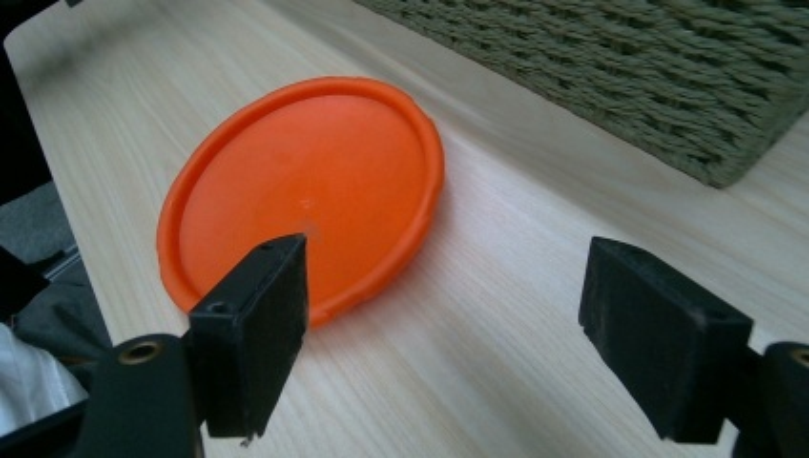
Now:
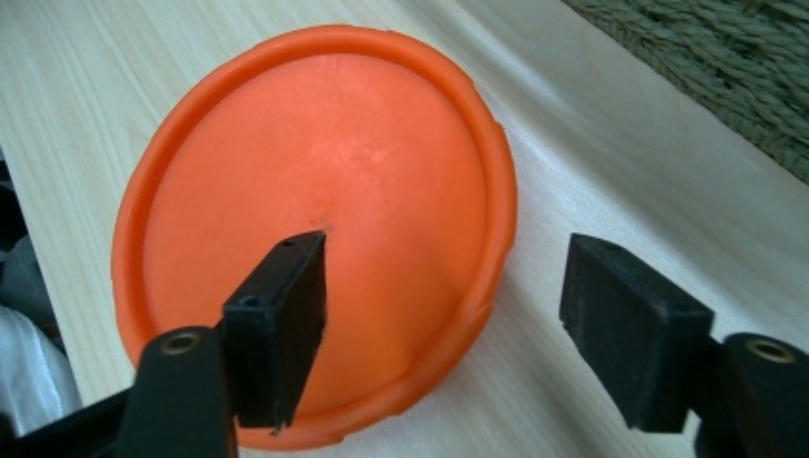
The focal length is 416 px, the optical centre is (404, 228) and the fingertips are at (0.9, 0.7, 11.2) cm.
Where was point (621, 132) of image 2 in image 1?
[513, 126]
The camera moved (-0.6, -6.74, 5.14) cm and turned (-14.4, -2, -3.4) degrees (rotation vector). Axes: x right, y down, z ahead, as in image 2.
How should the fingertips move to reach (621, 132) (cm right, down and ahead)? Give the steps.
Match in image 1: (513, 126)
Lens distortion: small
Corrected for the turn = (513, 126) rotated by (14.4, 2, 3.4) degrees = (550, 12)
Shift in y = 12 - 132 = -120 px
Pixels from centre = 12 - 228 = -216 px
Depth = (focal length * move down - pixels from centre * move ahead) / shift = (416 * (-6.74) - (-216) * 5.14) / (-120) = (-2803.84 - (-1110.24)) / (-120) = -1693.6 / (-120) = 14.1 cm
Right of the camera = (x - centre x) * depth / focal length = (621 - 404) * 14.1 / 416 = 7.4 cm
Down from the camera = (y - centre y) * depth / focal length = (132 - 228) * 14.1 / 416 = -3.3 cm
From the fingertips = (right, down, depth) - fingertips = (7.4, -3.3, 14.1) - (0.9, 0.7, 11.2) = (6.5, -4.0, 2.9) cm
Is that point where the fingertips would close? no
